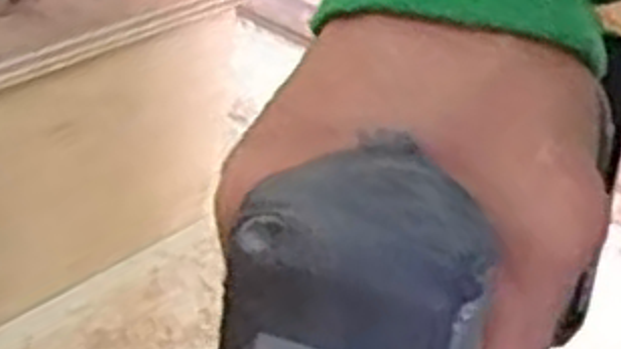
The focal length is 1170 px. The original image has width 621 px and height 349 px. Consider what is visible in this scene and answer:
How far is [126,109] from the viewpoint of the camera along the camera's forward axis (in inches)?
31.48

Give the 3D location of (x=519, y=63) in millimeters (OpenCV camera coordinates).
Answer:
(45, -24, 262)

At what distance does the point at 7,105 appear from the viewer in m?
0.704

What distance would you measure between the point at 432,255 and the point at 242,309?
0.037 m

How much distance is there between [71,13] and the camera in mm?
764

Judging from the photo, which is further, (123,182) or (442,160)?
(123,182)

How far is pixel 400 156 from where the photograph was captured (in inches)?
9.68

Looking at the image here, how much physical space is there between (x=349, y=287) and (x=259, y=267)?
1.8 centimetres

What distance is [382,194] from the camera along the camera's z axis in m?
0.227

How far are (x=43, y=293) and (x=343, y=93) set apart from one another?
1.913ft

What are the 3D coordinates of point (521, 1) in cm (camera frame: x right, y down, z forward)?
(4.7, -3.9, 26.6)

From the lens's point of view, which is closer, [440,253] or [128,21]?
[440,253]

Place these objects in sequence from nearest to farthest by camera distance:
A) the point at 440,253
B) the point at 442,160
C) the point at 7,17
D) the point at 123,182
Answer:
the point at 440,253, the point at 442,160, the point at 7,17, the point at 123,182

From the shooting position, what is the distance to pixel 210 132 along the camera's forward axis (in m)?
0.899

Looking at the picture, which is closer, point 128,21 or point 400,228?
point 400,228

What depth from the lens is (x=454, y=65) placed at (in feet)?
0.859

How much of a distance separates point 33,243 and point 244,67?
1.475 feet

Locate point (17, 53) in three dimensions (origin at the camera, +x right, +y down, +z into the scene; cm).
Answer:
(-17.5, -7.2, 69.0)

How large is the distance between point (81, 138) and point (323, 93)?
1.730ft

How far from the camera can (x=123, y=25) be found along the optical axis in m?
0.763

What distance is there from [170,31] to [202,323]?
204 millimetres

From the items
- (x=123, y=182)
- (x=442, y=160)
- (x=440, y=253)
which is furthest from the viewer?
(x=123, y=182)

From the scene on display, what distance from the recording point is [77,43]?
73.3 cm
